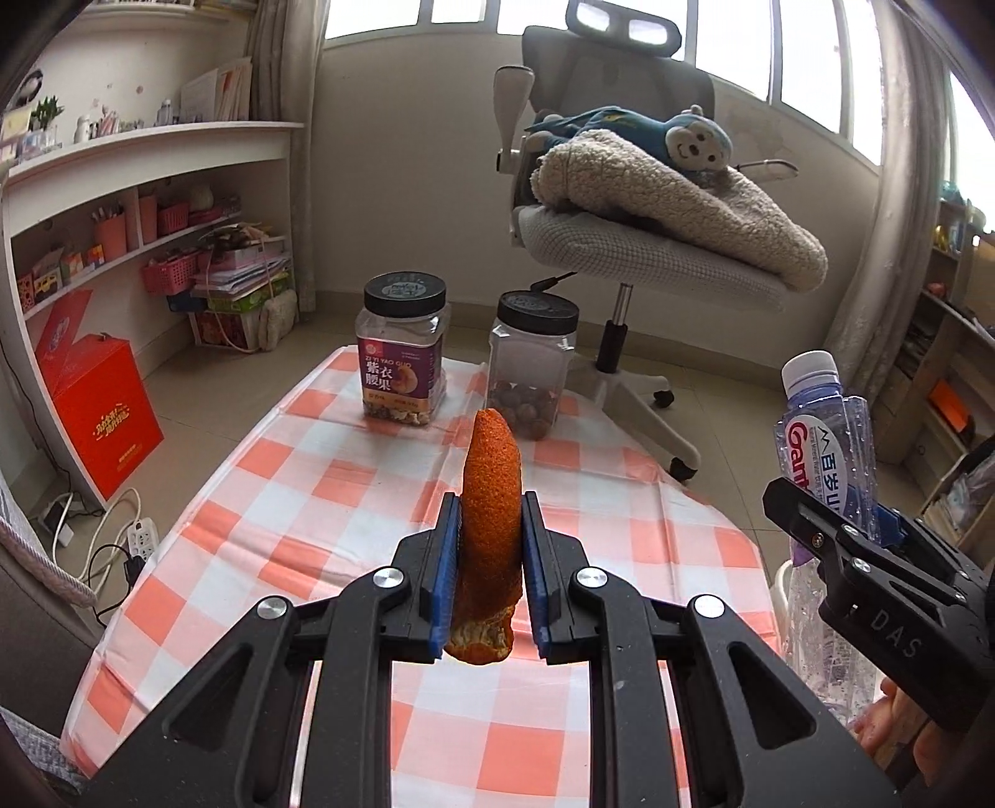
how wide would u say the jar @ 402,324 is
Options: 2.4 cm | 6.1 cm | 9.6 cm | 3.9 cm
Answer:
9.6 cm
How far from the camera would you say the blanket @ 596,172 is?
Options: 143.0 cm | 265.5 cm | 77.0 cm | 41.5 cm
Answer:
41.5 cm
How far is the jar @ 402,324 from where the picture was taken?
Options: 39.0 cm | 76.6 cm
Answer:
39.0 cm
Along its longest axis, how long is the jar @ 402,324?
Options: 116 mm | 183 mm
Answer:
183 mm
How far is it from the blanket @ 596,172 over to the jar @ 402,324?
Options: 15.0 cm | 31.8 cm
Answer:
31.8 cm
